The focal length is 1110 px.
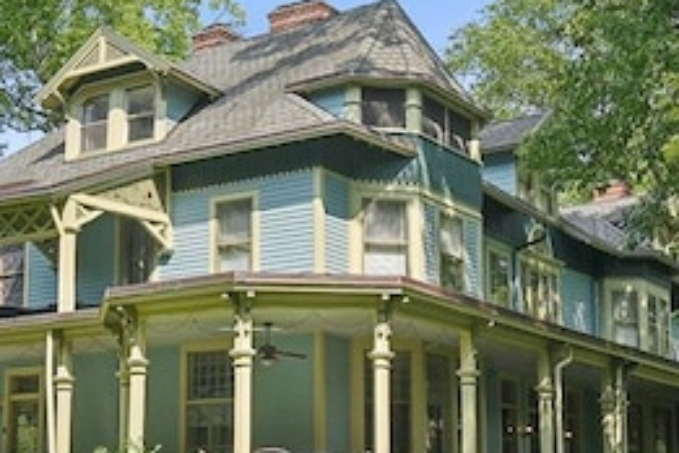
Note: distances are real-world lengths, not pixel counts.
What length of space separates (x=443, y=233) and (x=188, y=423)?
5797mm

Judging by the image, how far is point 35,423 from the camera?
2198 cm

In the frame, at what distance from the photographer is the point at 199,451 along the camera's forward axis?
759 inches

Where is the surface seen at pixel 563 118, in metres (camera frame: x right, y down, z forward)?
(3.90, -1.87, 19.94)

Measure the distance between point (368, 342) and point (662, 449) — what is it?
14025mm

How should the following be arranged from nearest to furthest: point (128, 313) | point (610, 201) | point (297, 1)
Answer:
1. point (128, 313)
2. point (297, 1)
3. point (610, 201)

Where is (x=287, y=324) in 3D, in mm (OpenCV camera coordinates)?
(-843, 1572, 17711)

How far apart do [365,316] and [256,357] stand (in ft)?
6.26

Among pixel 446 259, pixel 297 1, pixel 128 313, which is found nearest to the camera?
pixel 128 313

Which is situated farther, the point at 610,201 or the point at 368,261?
the point at 610,201

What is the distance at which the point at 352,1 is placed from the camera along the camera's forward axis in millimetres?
25735

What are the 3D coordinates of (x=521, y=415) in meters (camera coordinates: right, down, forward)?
(3.93, 4.10, 24.07)

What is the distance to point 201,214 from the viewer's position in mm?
19926

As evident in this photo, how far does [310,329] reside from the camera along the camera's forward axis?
59.9 ft

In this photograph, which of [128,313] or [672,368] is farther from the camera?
[672,368]

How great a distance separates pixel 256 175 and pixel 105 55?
16.4ft

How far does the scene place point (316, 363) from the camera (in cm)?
1859

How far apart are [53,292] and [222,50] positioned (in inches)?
286

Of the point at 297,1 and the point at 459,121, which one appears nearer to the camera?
the point at 459,121

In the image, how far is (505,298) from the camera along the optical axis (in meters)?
23.2

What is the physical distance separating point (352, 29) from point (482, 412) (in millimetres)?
8131

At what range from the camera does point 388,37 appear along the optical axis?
2178cm

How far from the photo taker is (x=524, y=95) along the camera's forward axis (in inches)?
1563
